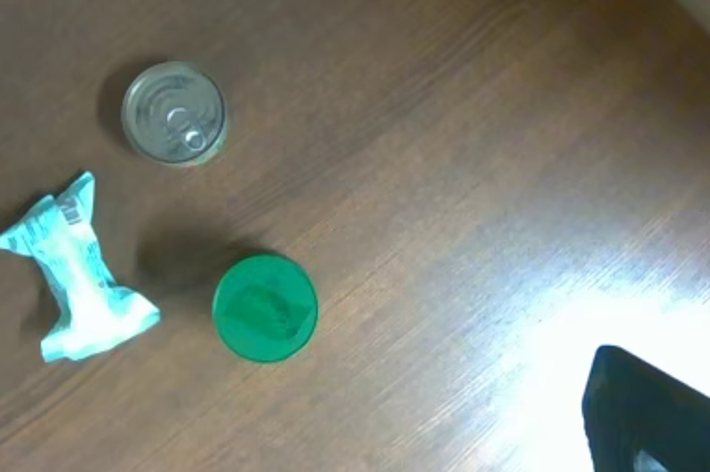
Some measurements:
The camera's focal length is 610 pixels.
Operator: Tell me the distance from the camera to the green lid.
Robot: 14.6 inches
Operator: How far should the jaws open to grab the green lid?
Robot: 2.5 inches
